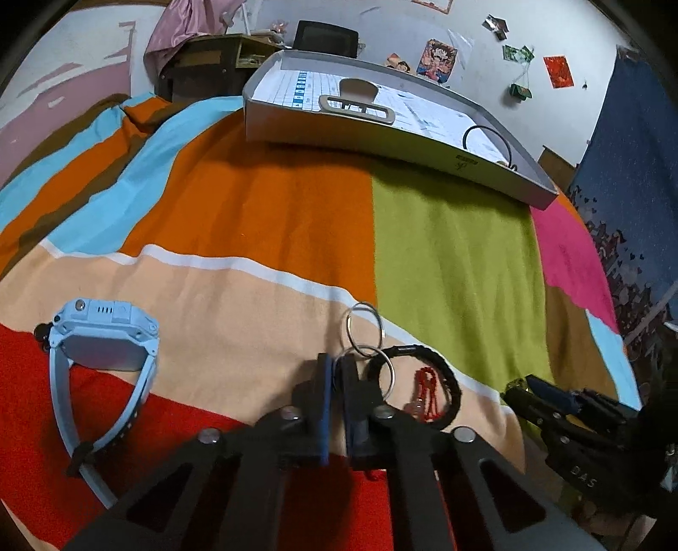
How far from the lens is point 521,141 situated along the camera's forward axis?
1.579m

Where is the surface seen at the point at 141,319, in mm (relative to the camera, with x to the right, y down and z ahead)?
(-81, 10, 87)

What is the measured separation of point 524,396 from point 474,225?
0.155 m

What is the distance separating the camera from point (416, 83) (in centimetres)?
29.6

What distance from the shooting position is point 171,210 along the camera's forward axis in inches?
5.71

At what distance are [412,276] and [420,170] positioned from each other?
0.113 metres

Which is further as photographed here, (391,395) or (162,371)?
(391,395)

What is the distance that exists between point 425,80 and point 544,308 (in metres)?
0.374

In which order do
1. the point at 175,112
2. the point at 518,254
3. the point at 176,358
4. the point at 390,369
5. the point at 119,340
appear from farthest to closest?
the point at 175,112
the point at 518,254
the point at 390,369
the point at 176,358
the point at 119,340

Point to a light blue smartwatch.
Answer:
(102, 339)

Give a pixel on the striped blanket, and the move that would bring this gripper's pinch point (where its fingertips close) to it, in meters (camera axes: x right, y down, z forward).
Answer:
(445, 254), offset (0.084, -0.066, 0.054)

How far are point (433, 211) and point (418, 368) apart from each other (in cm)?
13.3

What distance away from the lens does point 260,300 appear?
0.410 feet

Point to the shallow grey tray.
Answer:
[394,140]

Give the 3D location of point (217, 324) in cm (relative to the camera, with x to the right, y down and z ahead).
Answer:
(-5.5, 1.4, 11.4)

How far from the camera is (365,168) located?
19.0 cm

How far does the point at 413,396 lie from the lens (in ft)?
0.406

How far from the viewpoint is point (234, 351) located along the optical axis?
0.109 meters

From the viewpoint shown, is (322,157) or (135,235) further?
(322,157)

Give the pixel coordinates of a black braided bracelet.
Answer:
[445, 377]

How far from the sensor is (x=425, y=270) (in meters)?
0.172
